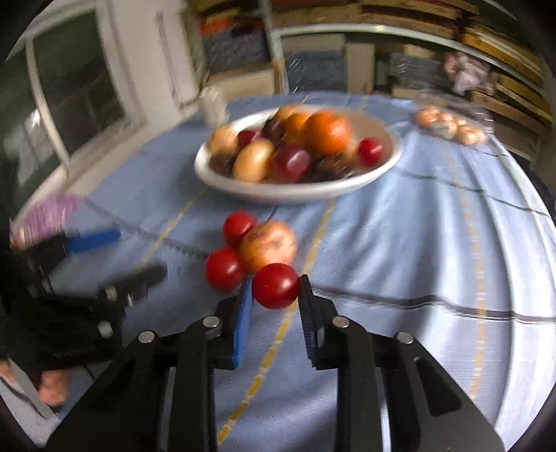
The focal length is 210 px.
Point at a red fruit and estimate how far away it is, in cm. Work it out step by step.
Position in the image: (238, 223)
Opposite edges: (225, 241), (248, 212)
Size in pixels = √((248 - 225)² + (241 - 212)²) = 37 px
Actual size ≈ 2.9 cm
Depth = focal length × actual size / size in pixels = 210 × 2.9 / 37 = 16.5 cm
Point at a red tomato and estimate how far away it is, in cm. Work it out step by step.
Position in the image: (277, 281)
Opposite edges: (276, 263), (276, 309)
Size in pixels = 309 - 263 = 46 px
Actual size ≈ 2.7 cm
Depth = focal length × actual size / size in pixels = 210 × 2.7 / 46 = 12.3 cm
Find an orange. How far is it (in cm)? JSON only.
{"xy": [327, 129], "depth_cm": 17.7}
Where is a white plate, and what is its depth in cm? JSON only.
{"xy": [365, 126], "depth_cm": 26.5}
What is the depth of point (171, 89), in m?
1.140
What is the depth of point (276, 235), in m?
0.143
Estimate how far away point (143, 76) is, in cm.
92.0
